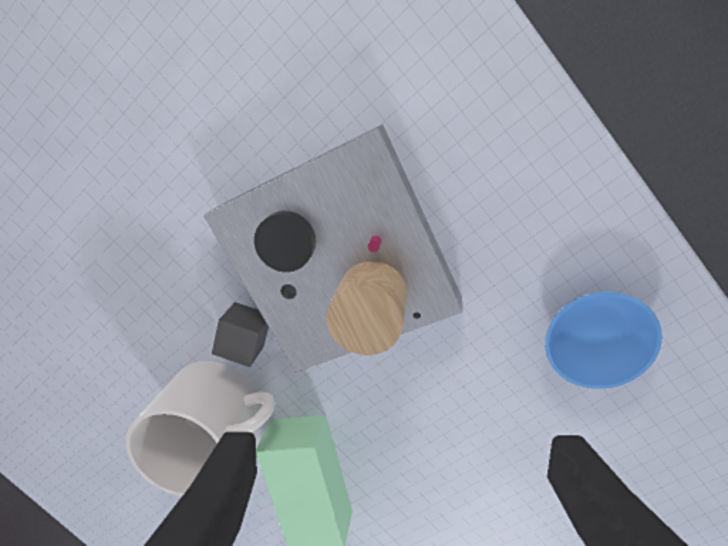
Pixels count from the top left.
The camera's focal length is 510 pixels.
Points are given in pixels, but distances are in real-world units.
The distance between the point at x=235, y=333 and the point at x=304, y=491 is 0.156 metres.
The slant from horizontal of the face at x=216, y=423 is 90°.
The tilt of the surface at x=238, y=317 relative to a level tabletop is 89°.
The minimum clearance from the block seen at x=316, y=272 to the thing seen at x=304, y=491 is 0.063 metres.
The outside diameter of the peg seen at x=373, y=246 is 0.008 metres.
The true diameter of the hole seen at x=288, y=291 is 0.013 metres.
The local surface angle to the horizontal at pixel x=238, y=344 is 0°.
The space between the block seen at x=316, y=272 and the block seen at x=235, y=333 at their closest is 0.007 metres.
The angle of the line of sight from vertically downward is 23°.
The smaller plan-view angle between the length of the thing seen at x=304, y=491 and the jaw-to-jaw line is 77°.
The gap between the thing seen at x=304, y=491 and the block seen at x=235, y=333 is 0.076 metres.
